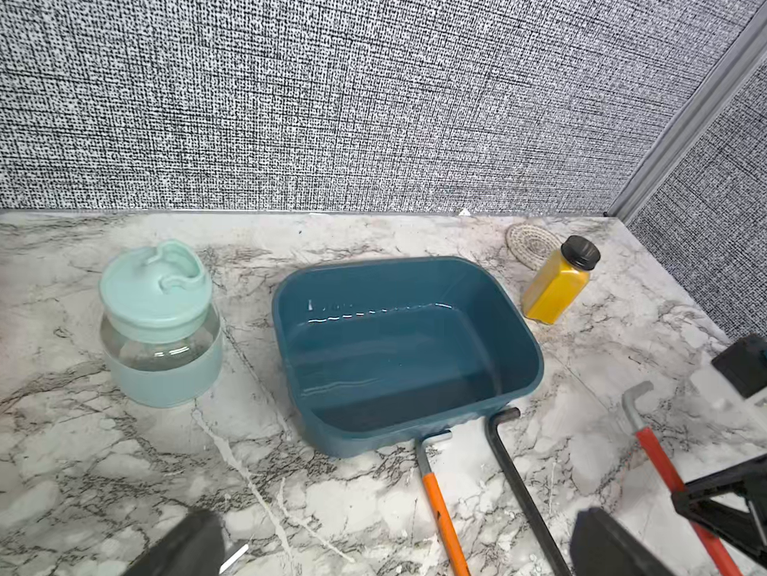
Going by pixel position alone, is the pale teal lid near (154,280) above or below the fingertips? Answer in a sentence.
In the picture, the pale teal lid near (154,280) is above the fingertips.
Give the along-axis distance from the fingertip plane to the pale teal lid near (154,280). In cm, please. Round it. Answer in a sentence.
The approach-axis offset between the TCP and the pale teal lid near (154,280) is 17 centimetres.
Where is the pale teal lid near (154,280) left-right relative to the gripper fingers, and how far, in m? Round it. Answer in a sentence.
To line the gripper up with the pale teal lid near (154,280), it needs to move 0.15 metres left.
